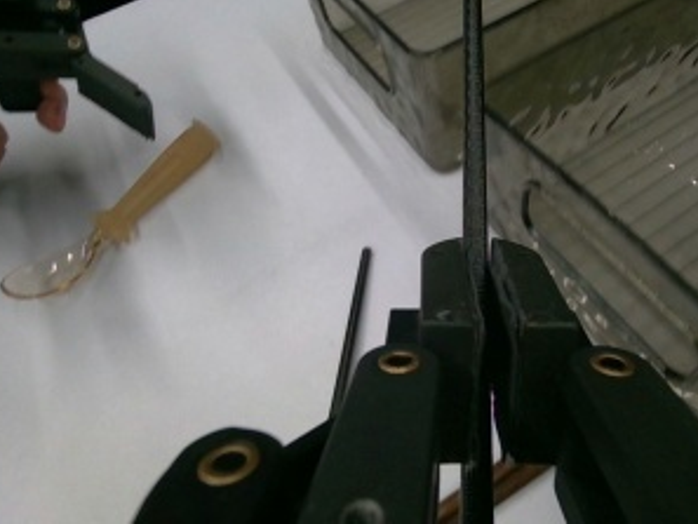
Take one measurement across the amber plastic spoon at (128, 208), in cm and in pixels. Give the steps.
True span: about 12.9 cm
Edges: (21, 297), (215, 137)
Span in the image = sqrt((215 - 21)^2 + (297 - 137)^2) = 251 px
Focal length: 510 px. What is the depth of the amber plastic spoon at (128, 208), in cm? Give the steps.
Depth = focal length * true span / span in the image = 510 * 12.9 / 251 = 26.2 cm
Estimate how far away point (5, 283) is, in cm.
25.4
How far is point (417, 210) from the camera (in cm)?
26.1
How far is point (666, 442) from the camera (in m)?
0.054
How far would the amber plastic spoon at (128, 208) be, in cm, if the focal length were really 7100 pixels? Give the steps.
Depth = focal length * true span / span in the image = 7100 * 12.9 / 251 = 364.9 cm
